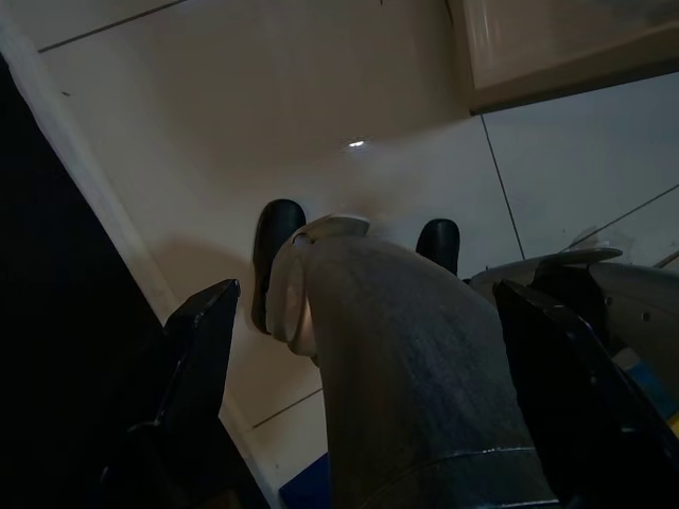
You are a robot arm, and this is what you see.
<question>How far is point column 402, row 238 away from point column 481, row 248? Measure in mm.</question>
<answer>~137 millimetres.</answer>
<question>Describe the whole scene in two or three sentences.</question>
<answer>The camera looks down at a pale tiled floor in dim light, with the gripper's dark fingers apart on the left and right. A large grey form that looks like a trouser leg rises from the floor towards the camera, with black shoe-like shapes near it. A pale piece of what may be furniture is at the top right, and a very dark area fills the left side.</answer>
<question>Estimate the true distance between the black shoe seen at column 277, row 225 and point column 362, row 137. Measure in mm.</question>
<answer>~174 millimetres.</answer>
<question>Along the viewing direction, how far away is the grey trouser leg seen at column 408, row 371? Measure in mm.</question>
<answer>~123 millimetres.</answer>
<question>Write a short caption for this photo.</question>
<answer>Dim downward view of a tiled floor</answer>
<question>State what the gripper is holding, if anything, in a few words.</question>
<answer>Nothing that can be seen</answer>
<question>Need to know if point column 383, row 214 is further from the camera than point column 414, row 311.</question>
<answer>Yes.</answer>
